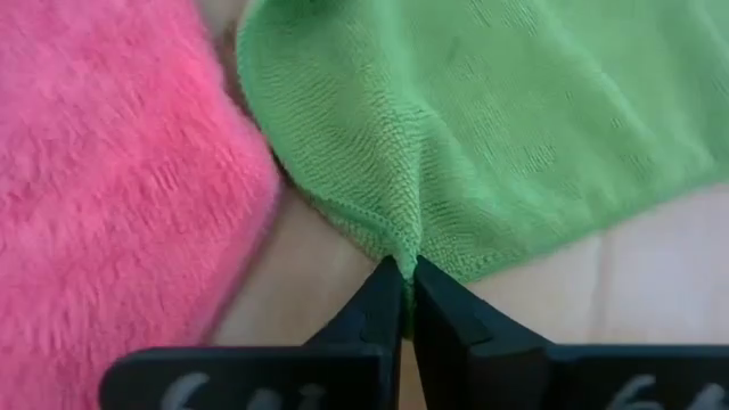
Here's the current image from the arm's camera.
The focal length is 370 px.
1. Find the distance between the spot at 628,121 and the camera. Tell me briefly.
The depth is 0.133 meters.
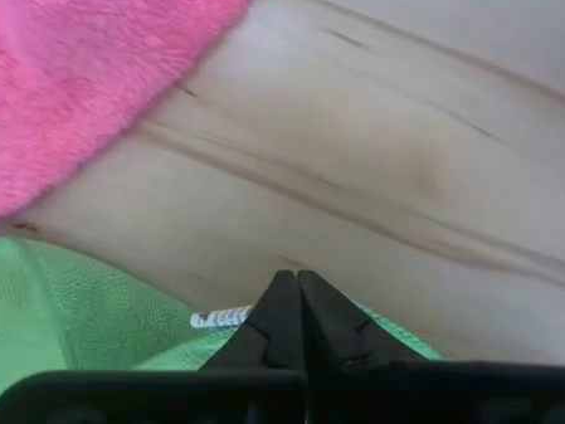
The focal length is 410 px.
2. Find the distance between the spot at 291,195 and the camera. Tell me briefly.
The depth is 0.167 meters.
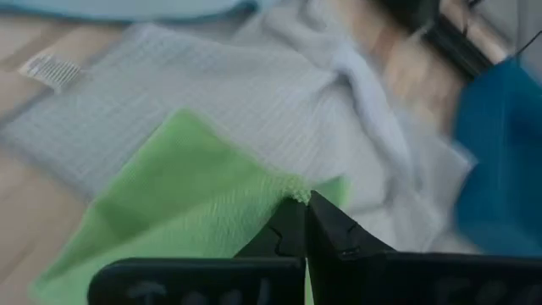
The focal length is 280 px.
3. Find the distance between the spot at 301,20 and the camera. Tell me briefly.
The depth is 0.298 meters.
